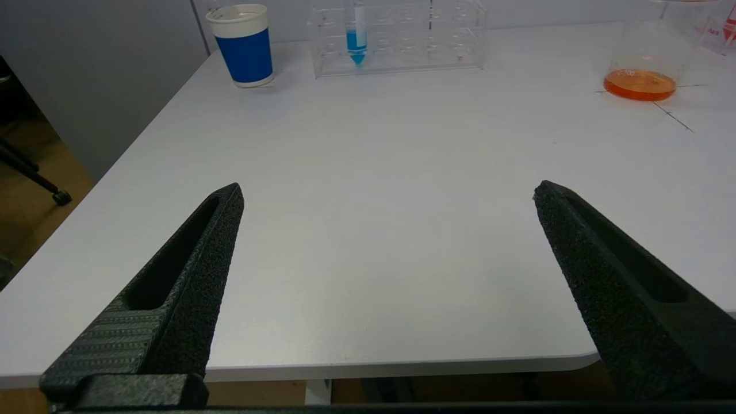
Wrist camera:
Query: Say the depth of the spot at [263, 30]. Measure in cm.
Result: 48.0cm.
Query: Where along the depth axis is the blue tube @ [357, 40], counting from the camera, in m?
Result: 0.515m.
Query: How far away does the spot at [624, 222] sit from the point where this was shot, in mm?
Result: 279mm.
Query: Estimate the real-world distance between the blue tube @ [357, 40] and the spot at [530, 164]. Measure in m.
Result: 0.307m.
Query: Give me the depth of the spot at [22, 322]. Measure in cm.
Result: 25.1cm.
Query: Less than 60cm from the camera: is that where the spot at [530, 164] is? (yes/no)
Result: Yes.
